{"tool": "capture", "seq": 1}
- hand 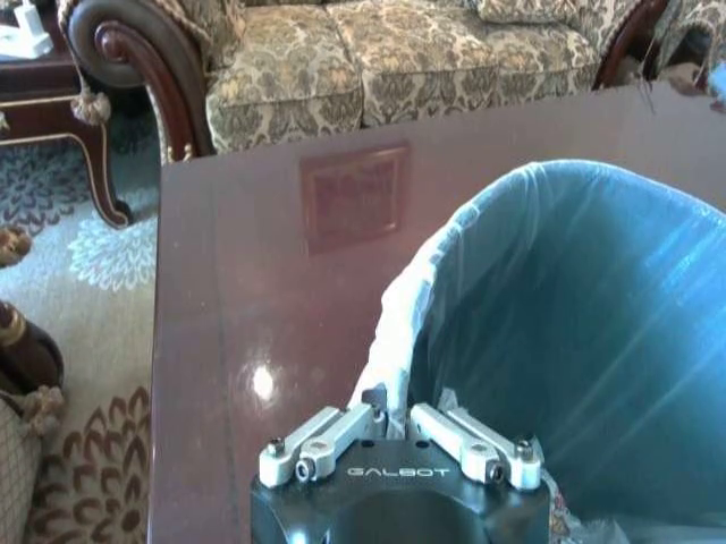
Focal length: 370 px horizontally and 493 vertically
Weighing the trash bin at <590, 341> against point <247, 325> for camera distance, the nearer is the trash bin at <590, 341>.
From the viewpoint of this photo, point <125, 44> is 1026 mm away.
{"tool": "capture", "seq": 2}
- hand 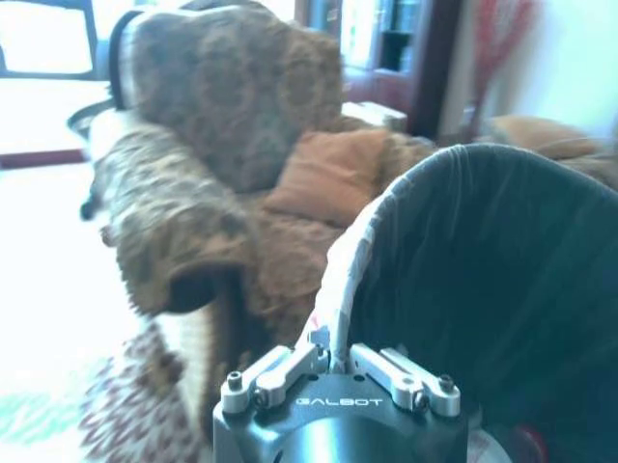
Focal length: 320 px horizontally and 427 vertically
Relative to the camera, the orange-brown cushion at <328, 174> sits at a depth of 1247 mm.
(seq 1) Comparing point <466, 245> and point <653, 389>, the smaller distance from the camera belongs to point <466, 245>.
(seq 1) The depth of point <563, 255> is 233 mm.
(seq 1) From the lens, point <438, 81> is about 1349 mm away.
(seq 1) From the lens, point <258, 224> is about 736 mm away.
